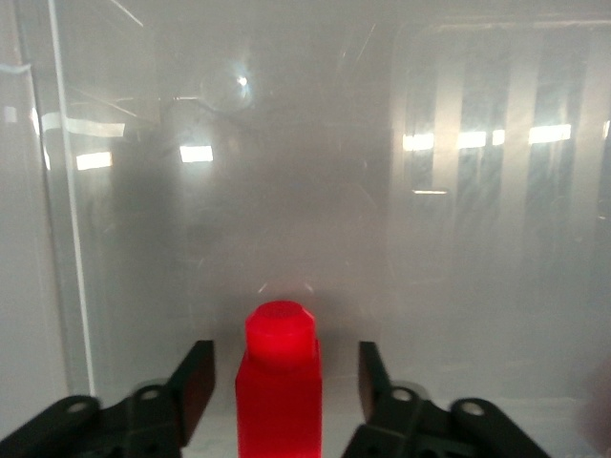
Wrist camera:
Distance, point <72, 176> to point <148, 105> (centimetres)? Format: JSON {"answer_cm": 4.4}
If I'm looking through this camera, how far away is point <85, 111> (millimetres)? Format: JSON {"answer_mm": 147}
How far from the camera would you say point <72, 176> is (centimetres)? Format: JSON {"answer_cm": 15.1}
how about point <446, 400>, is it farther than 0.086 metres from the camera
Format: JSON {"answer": true}
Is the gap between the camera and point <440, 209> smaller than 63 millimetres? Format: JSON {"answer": false}
